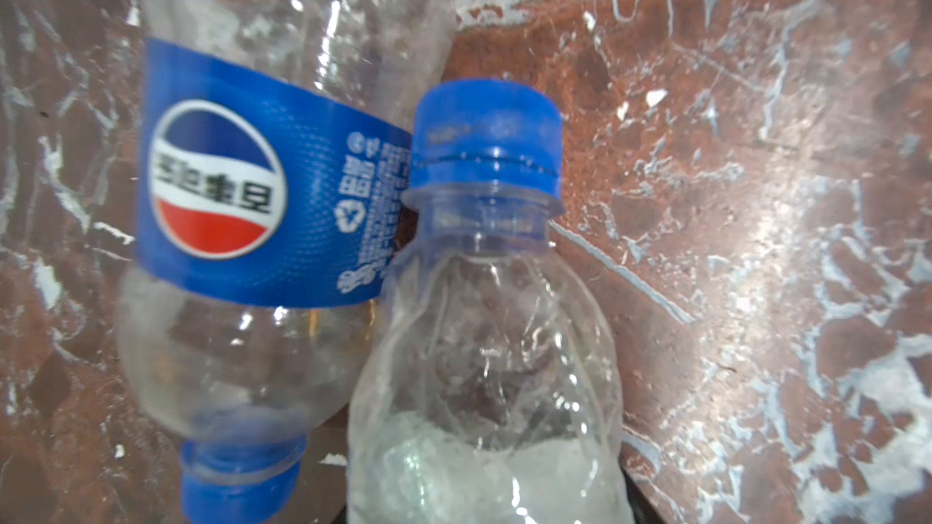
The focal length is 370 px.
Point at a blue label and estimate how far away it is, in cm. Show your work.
Position in the image: (273, 173)
Endpoints: (233, 301), (284, 83)
Size in the image = √((284 - 233)² + (301 - 83)²) = 224 px
Physical size ≈ 4.1 cm
Distance = focal length × physical size / size in the image = 370 × 4.1 / 224 = 6.8 cm
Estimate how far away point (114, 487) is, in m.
0.171
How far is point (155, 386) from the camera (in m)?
0.080
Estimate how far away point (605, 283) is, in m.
0.109
